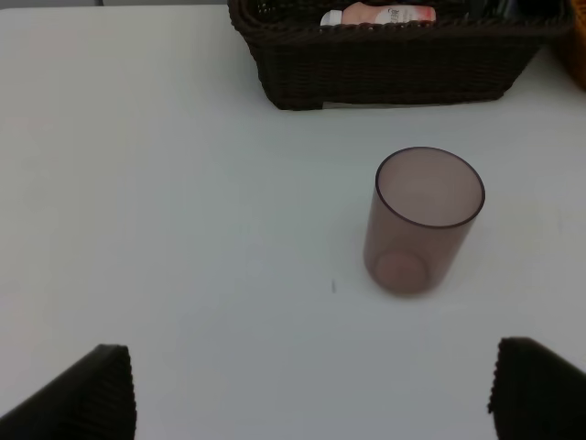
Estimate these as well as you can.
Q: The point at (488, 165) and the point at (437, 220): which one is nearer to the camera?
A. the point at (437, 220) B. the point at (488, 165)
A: A. the point at (437, 220)
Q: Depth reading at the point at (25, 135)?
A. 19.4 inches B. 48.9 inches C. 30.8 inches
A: A. 19.4 inches
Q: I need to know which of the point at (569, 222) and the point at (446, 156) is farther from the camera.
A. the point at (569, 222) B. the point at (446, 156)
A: A. the point at (569, 222)
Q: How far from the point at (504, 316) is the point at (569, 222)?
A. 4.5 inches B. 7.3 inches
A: A. 4.5 inches
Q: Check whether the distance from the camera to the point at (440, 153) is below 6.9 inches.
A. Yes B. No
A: B. No
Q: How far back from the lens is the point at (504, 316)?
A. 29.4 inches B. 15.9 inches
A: B. 15.9 inches
